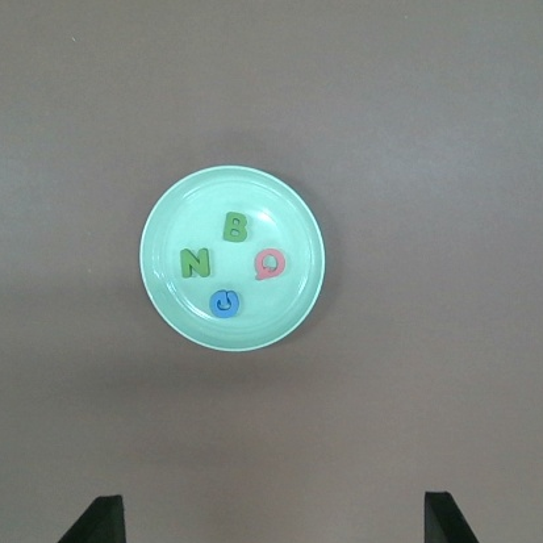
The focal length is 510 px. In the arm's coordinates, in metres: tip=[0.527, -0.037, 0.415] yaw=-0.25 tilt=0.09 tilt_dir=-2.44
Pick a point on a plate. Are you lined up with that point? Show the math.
Plate: at (233, 250)
Spot straight below the gripper: (313, 304)
Offset right in the picture: about -0.089 m
Offset up in the picture: about 0.057 m
Picture right, in the arm's axes = (cos(yaw), sin(yaw)) = (cos(-0.25), sin(-0.25)) = (0.969, -0.247)
Picture up, in the arm's axes = (-sin(yaw), cos(yaw)) = (0.247, 0.969)
Move = offset right * picture right + offset up * picture up = -0.089 * (0.969, -0.247) + 0.057 * (0.247, 0.969) = (-0.072, 0.077) m
Goal = tip + move = (0.527, -0.037) + (-0.072, 0.077) = (0.455, 0.040) m
Length of the move = sqrt((-0.072)^2 + 0.077^2) = 0.105 m
Lined up (within 0.02 m)? 0.105 >= 0.02, so no
